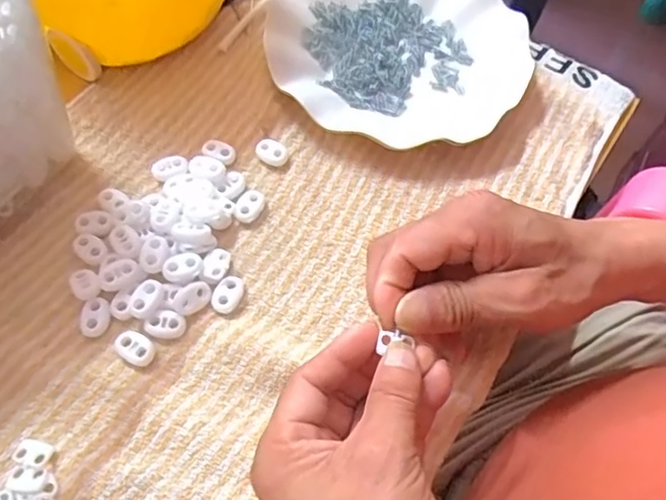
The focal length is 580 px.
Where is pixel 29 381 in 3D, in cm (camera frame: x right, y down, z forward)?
(-15.9, 6.9, 30.2)

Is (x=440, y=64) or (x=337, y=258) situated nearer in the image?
(x=337, y=258)

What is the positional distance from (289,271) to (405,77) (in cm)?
17.1

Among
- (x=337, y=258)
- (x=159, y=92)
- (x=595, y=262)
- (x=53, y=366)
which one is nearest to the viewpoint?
(x=595, y=262)

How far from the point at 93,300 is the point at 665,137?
32.60 inches

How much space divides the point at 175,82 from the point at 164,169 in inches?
3.37

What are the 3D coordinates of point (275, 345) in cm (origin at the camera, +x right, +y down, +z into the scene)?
(-3.1, 5.2, 31.1)

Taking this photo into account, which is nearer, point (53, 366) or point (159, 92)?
point (53, 366)

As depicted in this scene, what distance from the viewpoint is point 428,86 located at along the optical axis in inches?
16.27

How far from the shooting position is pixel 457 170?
38.0 centimetres

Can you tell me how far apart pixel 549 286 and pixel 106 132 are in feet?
0.951

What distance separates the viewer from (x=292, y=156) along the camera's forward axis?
0.376m

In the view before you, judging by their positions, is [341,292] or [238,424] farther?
[341,292]

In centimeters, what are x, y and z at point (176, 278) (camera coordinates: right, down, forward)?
(-8.7, 1.6, 32.3)

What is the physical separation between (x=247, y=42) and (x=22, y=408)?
0.287m

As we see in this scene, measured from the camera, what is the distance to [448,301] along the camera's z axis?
10.75 inches

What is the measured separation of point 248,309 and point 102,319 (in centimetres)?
7.9

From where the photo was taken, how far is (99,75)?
39.8 cm

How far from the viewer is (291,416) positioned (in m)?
0.251

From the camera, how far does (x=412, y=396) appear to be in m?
0.248

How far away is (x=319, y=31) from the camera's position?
419 mm

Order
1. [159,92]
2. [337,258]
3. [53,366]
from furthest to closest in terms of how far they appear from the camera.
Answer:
[159,92], [337,258], [53,366]

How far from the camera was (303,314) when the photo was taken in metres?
0.327
